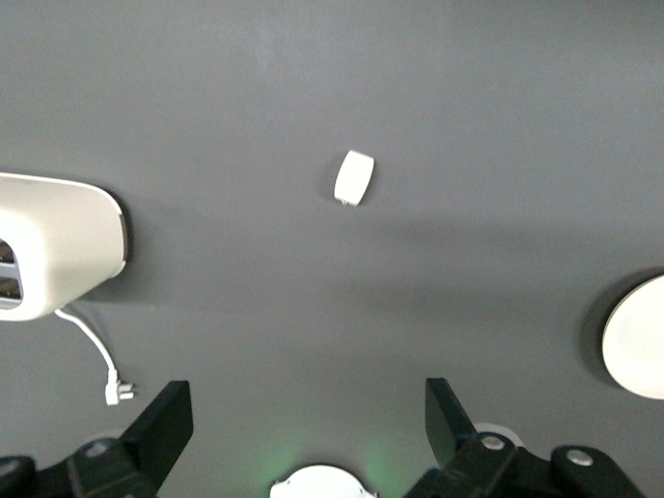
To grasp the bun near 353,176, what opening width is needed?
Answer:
4.1 cm
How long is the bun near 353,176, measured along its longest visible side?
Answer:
6.5 cm
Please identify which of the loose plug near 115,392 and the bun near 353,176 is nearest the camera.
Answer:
the bun
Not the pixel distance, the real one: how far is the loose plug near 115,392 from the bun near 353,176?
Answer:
52.6 cm
